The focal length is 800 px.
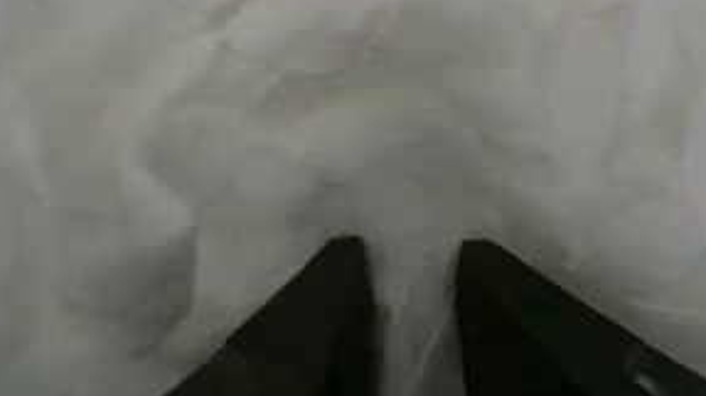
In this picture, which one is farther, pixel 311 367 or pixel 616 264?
pixel 616 264

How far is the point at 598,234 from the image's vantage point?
10.6 centimetres

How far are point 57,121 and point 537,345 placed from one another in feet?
0.214

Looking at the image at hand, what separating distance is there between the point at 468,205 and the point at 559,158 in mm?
13

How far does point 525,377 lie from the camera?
0.260 ft

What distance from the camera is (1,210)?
0.100 metres

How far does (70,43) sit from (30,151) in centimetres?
1.5

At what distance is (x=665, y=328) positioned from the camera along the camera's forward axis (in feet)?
0.349

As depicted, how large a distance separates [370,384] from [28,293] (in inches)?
1.74

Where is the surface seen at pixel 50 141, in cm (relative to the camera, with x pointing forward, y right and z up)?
(10.1, -3.9, 0.7)

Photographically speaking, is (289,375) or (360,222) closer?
(289,375)

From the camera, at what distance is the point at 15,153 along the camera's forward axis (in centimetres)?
10.0

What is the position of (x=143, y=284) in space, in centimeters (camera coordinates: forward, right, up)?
(10.1, -2.7, -1.1)

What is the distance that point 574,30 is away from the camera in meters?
0.107

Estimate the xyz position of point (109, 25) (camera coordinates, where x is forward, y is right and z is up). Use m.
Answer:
(0.102, -0.032, 0.023)

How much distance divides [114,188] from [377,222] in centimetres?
3.4

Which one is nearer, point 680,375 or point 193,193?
point 680,375

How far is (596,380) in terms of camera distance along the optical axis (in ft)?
0.228

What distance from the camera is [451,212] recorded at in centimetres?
10.7

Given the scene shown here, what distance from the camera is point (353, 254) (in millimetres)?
102
